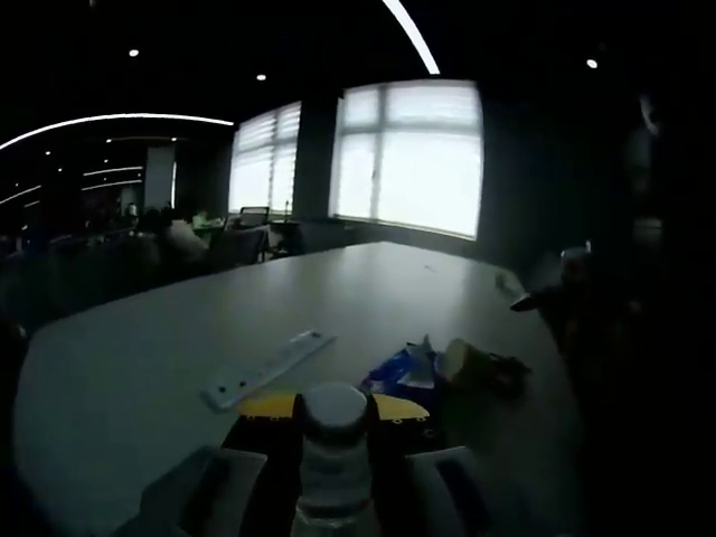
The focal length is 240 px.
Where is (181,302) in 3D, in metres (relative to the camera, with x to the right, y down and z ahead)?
(-0.461, 0.057, 0.538)

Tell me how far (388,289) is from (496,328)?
1.110ft

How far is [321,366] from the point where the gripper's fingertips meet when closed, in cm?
27.0

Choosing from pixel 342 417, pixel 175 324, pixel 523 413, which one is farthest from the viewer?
pixel 175 324

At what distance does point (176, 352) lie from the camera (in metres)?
0.35

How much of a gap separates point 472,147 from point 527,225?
876 mm

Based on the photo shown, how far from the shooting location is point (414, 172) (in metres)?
2.17

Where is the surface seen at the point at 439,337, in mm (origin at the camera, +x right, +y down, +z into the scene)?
(191, 117, 465)

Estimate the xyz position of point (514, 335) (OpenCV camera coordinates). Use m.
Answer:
(0.406, 0.130, 0.467)

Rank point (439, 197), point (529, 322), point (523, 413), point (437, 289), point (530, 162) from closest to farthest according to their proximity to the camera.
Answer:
point (523, 413) → point (529, 322) → point (437, 289) → point (530, 162) → point (439, 197)

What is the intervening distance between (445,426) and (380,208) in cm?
246.0

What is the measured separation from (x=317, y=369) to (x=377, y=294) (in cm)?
35.0

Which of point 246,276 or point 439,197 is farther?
point 439,197

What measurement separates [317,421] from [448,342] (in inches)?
16.46

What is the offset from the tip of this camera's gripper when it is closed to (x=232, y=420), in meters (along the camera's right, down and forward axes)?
(-0.152, 0.133, 0.124)

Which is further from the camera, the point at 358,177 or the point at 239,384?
the point at 358,177

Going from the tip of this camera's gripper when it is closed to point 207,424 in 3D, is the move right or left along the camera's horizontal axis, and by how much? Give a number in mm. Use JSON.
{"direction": "left", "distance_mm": 183}

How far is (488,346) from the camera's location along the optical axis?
42.7 centimetres

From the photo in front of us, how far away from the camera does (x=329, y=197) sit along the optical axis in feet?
8.96

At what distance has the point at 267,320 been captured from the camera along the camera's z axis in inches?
19.67

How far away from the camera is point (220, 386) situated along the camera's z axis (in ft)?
0.99

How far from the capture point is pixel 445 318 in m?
0.55

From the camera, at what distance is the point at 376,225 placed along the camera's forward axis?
8.230ft

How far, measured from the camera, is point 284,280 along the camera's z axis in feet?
2.43

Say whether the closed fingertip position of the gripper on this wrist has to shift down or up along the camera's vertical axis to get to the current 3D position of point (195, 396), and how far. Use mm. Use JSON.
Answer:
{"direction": "down", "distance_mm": 120}

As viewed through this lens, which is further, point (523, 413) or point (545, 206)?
point (545, 206)

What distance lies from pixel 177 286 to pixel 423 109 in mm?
2545
